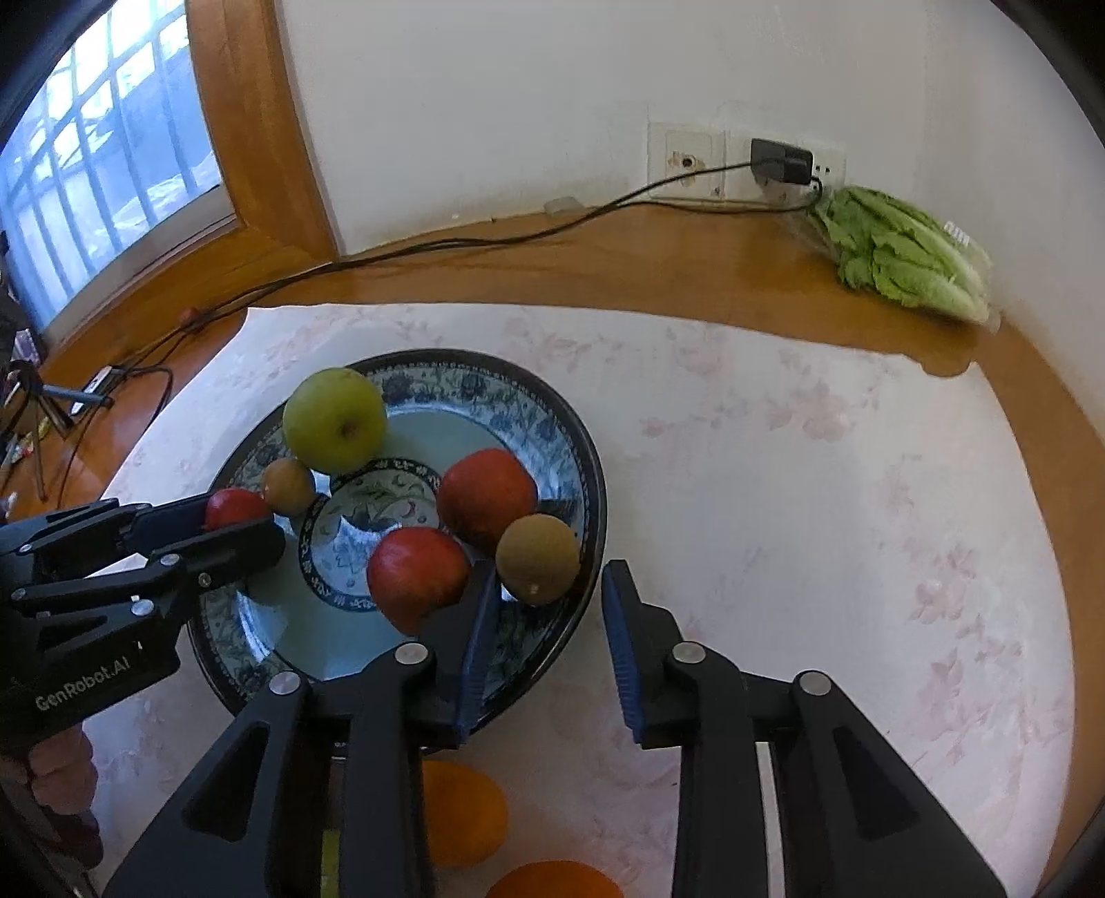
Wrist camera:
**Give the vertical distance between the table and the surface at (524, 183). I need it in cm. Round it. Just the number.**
4

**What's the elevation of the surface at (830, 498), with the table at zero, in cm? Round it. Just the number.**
0

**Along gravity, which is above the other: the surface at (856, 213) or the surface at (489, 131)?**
surface at (489, 131)

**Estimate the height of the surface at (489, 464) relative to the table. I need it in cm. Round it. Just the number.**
3

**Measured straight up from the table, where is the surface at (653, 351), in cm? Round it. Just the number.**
0

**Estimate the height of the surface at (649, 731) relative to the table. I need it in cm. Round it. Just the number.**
5

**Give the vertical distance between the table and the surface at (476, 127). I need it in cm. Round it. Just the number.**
11

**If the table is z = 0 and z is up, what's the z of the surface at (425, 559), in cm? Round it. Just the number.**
3

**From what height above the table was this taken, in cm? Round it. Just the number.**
13

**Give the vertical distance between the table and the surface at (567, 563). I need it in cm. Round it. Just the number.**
3

